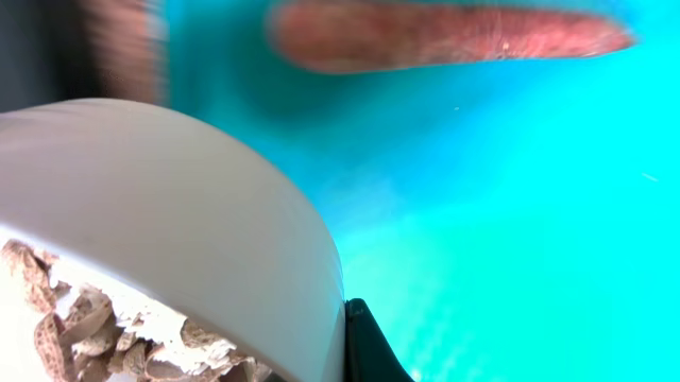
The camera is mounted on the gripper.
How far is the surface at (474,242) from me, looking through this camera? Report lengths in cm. About 18.5 centimeters from the camera.
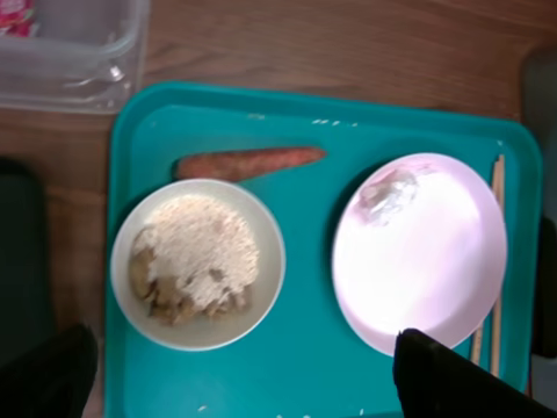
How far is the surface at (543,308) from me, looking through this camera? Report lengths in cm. About 41.6 centimeters from the camera.
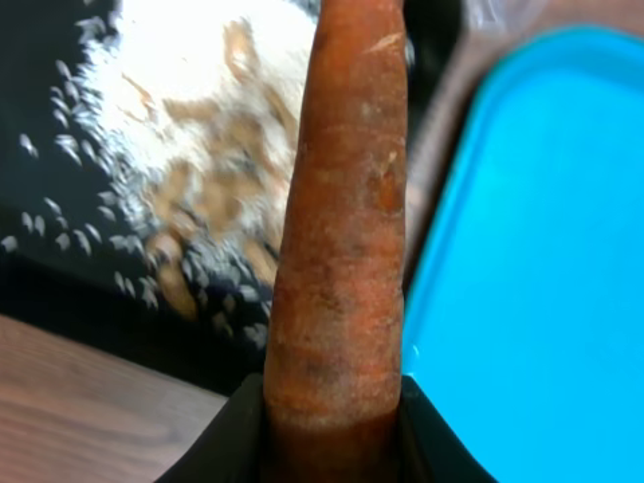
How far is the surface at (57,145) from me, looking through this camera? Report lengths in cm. About 20.3 centimeters from the camera.
